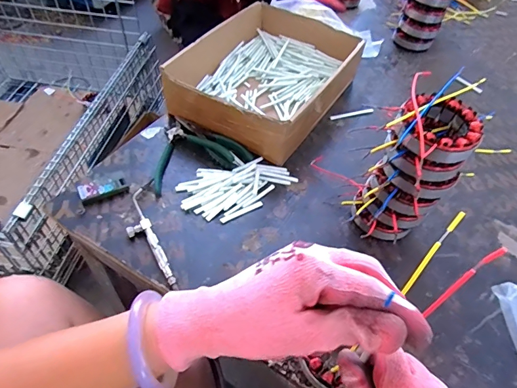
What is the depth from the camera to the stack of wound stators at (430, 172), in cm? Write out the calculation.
Edges: (456, 97), (374, 237)
True span parallel to the image plane ~ 20.2 cm
Apparent span = sqrt((456 - 374)**2 + (237 - 97)**2) = 162 px
Focal length ~ 390 px
Depth = focal length * true span / apparent span = 390 * 20.2 / 162 = 48.6 cm
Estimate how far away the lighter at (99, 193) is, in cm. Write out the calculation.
Edges: (78, 196), (125, 181)
True span parallel to the image plane ~ 7.1 cm
Apparent span = sqrt((125 - 78)**2 + (196 - 181)**2) = 49 px
Depth = focal length * true span / apparent span = 390 * 7.1 / 49 = 56.5 cm
